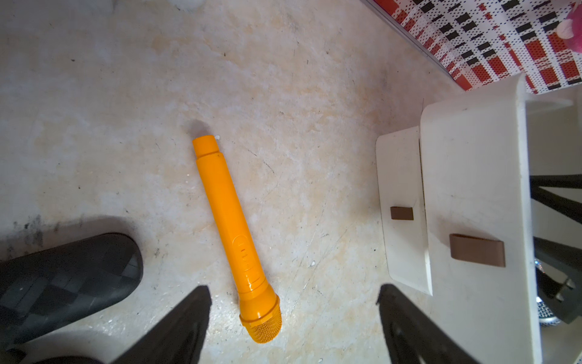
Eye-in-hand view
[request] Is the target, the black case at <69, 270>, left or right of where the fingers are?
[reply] Left.
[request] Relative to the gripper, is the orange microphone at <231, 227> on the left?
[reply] Yes.
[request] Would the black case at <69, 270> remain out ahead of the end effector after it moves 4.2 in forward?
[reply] No.
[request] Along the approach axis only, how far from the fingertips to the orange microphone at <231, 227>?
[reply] 4.7 in.
